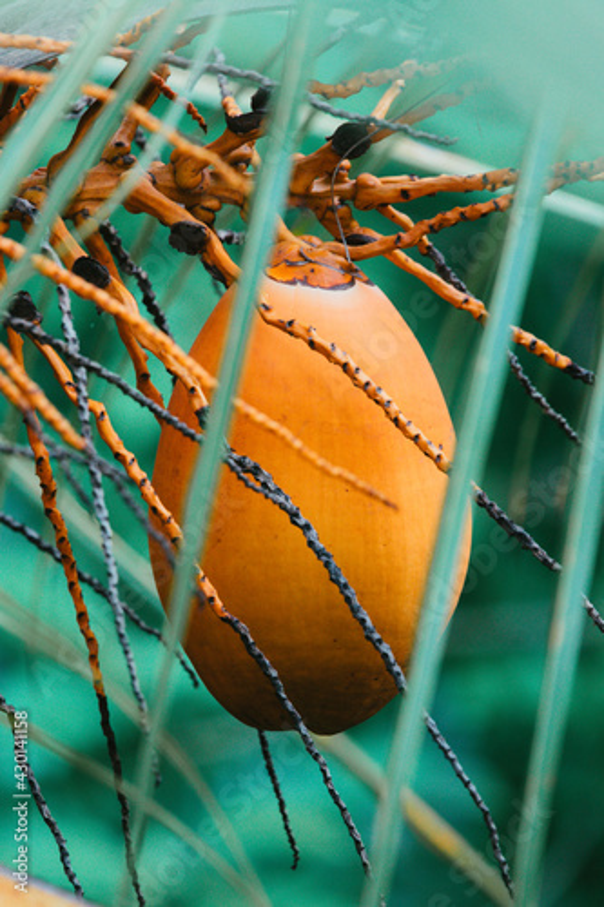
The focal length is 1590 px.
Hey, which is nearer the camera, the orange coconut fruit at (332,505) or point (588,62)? point (588,62)
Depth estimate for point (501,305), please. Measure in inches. 19in
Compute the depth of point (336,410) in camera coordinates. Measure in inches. 29in
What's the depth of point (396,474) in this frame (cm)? 73cm
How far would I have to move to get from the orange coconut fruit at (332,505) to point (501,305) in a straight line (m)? 0.26m
